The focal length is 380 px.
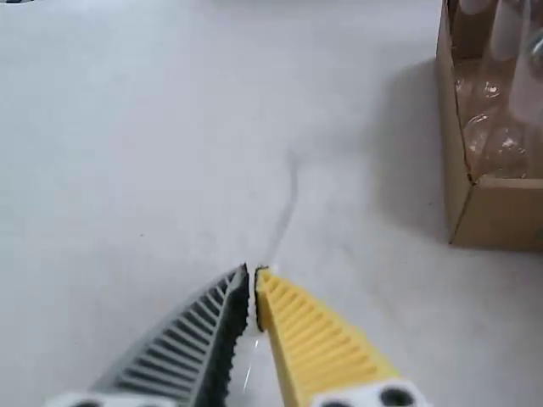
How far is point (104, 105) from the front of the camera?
32.7 centimetres

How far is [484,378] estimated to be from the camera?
162 mm

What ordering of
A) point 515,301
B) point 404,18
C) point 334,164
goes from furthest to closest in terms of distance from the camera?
1. point 404,18
2. point 334,164
3. point 515,301

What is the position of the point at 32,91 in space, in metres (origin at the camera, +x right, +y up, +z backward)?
(-0.227, 0.106, -0.362)

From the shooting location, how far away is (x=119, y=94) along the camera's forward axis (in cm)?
33.2

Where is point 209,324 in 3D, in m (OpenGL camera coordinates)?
(-0.017, -0.032, -0.103)

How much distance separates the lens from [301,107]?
0.280 meters

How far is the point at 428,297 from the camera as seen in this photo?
0.608 ft

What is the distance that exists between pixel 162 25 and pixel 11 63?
0.167 metres

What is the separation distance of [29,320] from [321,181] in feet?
0.627

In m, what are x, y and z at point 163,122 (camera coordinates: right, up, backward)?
(-0.086, 0.063, -0.300)

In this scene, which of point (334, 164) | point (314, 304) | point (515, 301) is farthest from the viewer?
point (334, 164)

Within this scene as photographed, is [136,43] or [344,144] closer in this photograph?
[344,144]

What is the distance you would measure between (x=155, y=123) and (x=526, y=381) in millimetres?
280

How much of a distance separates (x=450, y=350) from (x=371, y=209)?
3.24 inches

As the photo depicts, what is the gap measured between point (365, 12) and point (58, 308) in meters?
0.323

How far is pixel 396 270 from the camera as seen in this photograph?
19.6 centimetres

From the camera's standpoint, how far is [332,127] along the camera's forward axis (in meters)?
0.263

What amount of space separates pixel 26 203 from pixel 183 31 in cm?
20.9

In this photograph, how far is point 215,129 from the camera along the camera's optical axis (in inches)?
11.16

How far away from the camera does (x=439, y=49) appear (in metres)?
0.266

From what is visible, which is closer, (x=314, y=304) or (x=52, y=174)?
(x=314, y=304)
